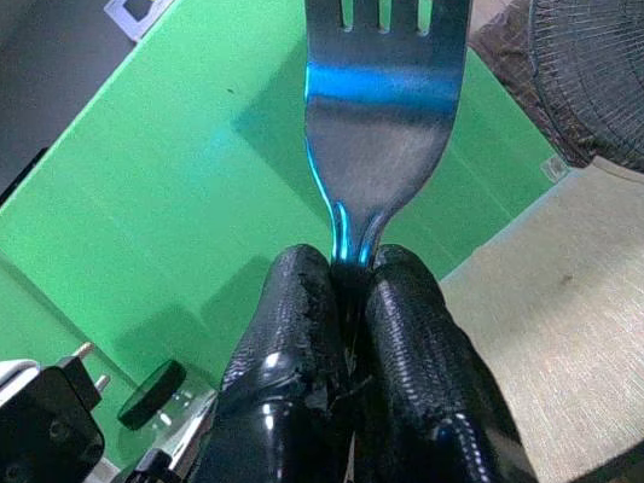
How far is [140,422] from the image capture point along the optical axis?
1.903ft

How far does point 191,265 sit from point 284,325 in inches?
22.21

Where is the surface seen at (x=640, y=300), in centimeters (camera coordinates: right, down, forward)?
(21.7, 4.0, 34.0)

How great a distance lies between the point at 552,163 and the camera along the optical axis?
538 millimetres

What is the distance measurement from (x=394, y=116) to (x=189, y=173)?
1.672ft

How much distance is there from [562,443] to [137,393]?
20.81 inches

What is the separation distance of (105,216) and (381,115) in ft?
1.885

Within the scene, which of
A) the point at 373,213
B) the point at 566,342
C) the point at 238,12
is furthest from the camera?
the point at 238,12

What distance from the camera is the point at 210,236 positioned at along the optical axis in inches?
23.48

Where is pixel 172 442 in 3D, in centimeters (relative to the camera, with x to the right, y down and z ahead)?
(-17.6, 23.5, 56.8)

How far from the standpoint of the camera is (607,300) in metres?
0.366

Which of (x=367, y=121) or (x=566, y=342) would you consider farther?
(x=566, y=342)

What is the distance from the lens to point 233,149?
567 millimetres

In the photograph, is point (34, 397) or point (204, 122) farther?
point (204, 122)

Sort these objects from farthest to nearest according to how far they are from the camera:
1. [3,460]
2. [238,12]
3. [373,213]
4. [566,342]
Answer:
[238,12]
[566,342]
[3,460]
[373,213]

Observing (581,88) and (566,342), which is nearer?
(566,342)

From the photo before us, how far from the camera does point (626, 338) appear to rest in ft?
1.056

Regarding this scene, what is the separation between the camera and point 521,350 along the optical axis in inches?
15.51

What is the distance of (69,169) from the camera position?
1.937ft

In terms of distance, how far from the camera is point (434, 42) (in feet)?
0.337

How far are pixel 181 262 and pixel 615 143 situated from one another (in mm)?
536

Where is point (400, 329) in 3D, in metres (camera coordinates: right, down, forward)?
(0.011, 0.012, 0.070)

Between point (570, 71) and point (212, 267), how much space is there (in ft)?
1.597
